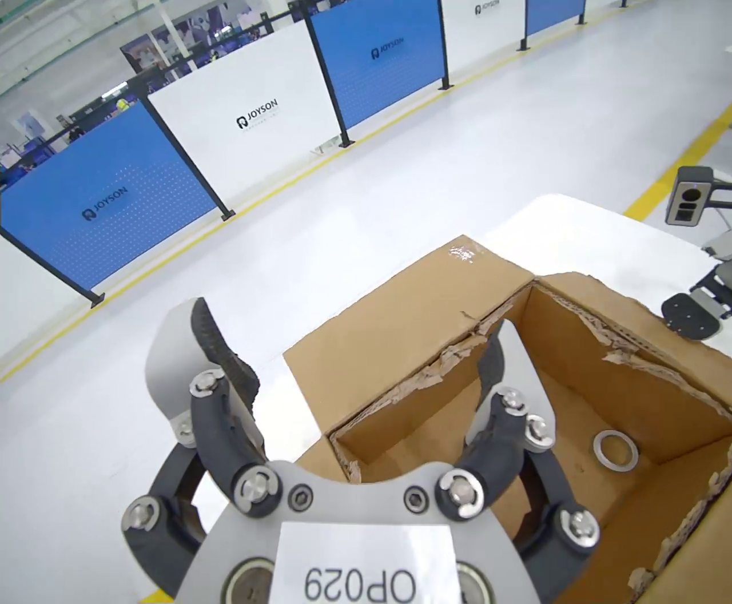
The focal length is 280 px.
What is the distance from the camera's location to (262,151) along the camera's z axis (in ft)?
8.018

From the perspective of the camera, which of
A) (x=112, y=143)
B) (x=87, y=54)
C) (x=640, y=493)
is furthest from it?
(x=87, y=54)

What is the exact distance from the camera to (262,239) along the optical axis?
2109 mm

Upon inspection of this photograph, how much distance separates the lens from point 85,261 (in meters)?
2.171

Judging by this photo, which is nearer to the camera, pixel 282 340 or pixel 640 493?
pixel 640 493

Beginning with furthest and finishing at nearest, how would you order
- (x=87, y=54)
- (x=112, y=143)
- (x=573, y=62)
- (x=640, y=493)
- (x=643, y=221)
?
(x=87, y=54) > (x=573, y=62) > (x=112, y=143) > (x=643, y=221) > (x=640, y=493)

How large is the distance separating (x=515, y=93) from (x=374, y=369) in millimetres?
3352

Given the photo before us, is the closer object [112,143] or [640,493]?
[640,493]

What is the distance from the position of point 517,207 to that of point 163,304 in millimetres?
2441

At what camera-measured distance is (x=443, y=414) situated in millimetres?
407

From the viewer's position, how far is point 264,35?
2.003m

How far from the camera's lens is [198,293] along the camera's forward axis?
1930mm

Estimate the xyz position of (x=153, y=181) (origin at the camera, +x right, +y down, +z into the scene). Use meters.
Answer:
(-1.627, -1.027, 2.134)

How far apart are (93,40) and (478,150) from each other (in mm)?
7515

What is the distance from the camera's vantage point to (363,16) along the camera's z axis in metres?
2.200

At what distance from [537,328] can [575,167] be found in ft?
6.318

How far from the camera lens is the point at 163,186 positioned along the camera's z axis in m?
2.196

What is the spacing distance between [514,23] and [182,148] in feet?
12.932

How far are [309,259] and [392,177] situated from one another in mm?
979

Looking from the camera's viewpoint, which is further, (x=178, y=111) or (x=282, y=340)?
(x=178, y=111)

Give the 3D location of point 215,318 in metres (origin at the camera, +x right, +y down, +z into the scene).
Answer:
(-0.862, 0.065, 1.690)

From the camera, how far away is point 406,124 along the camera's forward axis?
8.793ft

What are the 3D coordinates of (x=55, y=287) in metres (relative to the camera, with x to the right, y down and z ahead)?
(-2.507, -0.172, 2.125)
